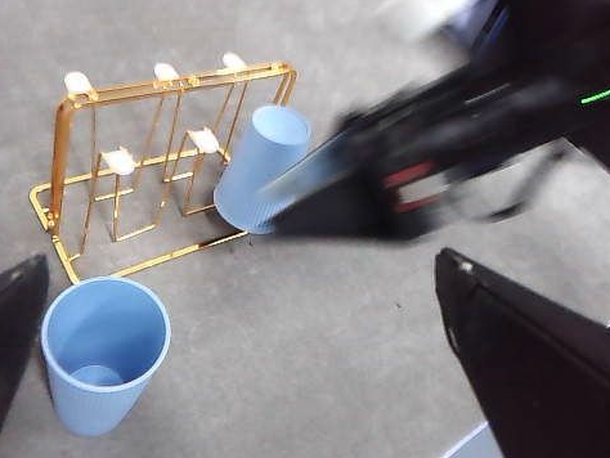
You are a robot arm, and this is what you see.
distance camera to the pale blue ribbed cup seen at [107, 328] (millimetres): 448
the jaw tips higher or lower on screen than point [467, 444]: higher
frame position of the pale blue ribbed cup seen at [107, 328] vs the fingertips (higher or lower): lower
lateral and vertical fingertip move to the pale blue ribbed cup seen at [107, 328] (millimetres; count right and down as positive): (-104, 211)
